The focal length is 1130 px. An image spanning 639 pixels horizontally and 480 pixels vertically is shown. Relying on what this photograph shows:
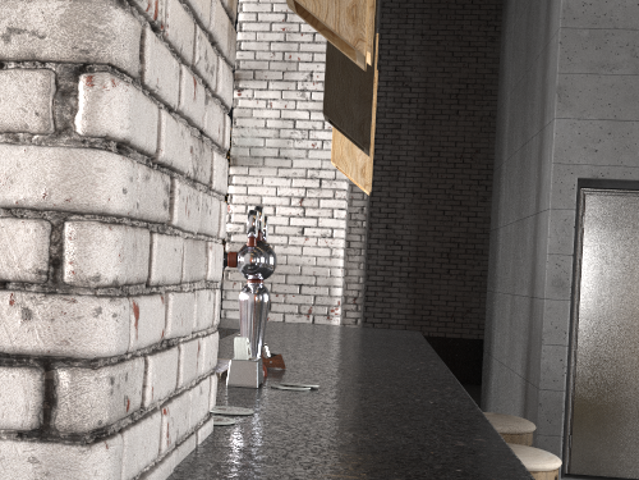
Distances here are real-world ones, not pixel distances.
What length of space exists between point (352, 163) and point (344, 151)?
4cm

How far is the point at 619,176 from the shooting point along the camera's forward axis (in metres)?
8.02

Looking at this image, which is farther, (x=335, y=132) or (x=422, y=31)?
(x=422, y=31)

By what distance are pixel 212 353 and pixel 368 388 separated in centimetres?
96

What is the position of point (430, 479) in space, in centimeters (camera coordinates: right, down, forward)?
(14, 31, 150)

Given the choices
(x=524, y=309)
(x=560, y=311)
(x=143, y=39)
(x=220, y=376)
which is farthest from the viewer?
(x=524, y=309)

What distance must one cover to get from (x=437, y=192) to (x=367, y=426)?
43.1ft

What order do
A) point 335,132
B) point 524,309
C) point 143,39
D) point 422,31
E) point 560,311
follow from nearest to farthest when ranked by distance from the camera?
point 143,39, point 335,132, point 560,311, point 524,309, point 422,31

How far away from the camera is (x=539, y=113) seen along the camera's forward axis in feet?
28.9

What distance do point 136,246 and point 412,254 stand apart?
13.9m

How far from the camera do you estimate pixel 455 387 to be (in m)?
2.82

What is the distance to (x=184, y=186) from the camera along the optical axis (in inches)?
55.1

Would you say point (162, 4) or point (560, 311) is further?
point (560, 311)

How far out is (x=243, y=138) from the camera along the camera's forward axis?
8122 millimetres

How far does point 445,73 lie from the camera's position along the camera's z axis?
1503cm

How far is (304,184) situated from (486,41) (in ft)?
24.9

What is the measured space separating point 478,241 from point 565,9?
23.2 feet

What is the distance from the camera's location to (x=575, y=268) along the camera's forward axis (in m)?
8.15

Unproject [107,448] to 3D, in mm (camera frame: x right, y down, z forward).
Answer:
(-201, 199, 1063)

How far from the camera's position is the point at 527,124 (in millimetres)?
9548

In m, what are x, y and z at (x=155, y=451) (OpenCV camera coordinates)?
(-0.19, 0.25, 1.30)

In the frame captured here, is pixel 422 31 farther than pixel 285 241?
Yes

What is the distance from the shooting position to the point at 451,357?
14.9 meters
